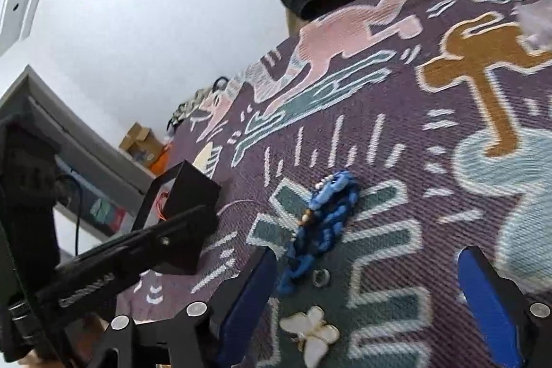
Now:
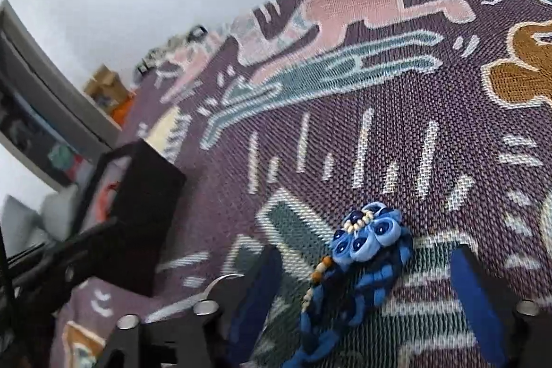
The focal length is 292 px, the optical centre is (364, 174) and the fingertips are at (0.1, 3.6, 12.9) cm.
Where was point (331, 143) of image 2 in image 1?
[316, 143]
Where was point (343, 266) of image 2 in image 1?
[315, 211]
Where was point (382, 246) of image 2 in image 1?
[335, 191]
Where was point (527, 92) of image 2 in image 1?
[450, 77]
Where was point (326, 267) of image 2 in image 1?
[307, 216]
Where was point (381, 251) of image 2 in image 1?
[336, 196]
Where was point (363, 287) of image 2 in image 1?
[328, 222]
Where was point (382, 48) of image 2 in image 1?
[352, 71]
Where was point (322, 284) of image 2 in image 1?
[304, 226]
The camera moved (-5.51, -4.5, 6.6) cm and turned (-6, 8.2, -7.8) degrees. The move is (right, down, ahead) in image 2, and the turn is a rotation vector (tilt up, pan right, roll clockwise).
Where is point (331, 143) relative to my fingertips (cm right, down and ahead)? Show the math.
Match in image 1: (316, 143)
Lens distortion: small
With the camera's turn undone = (316, 143) rotated by (6, -8.2, 7.8) degrees = (278, 100)
Disparity in x = 278 - 331 = -53 px
Pixels from centre = 278 - 364 = -86 px
Depth = (focal length × move right - pixels from centre × move ahead) / disparity = (292 × (-5.51) - (-86) × 6.6) / (-53) = (-1608.92 - (-567.6)) / (-53) = -1041.32 / (-53) = 19.6 cm
Right of the camera = (x - centre x) × depth / focal length = (331 - 364) × 19.6 / 292 = -2.2 cm
Down from the camera = (y - centre y) × depth / focal length = (143 - 174) × 19.6 / 292 = -2.1 cm
From the fingertips = (right, down, depth) - fingertips = (-2.2, -2.1, 19.6) - (0.1, 3.6, 12.9) = (-2.3, -5.7, 6.7) cm
Between the fingers? no
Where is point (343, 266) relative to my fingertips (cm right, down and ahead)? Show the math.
Match in image 1: (315, 211)
Lens distortion: small
With the camera's turn undone = (315, 211) rotated by (6, -8.2, 7.8) degrees = (269, 171)
Disparity in y = 171 - 266 = -95 px
Pixels from centre = 171 - 174 = -3 px
Depth = (focal length × move down - pixels from centre × move ahead) / disparity = (292 × (-4.5) - (-3) × 6.6) / (-95) = (-1314 - (-19.8)) / (-95) = -1294.2 / (-95) = 13.6 cm
Right of the camera ≈ -1.0 cm
Down from the camera ≈ 4.5 cm
From the fingertips = (right, down, depth) - fingertips = (-1.0, 4.5, 13.6) - (0.1, 3.6, 12.9) = (-1.1, 0.9, 0.7) cm
Between the fingers? yes
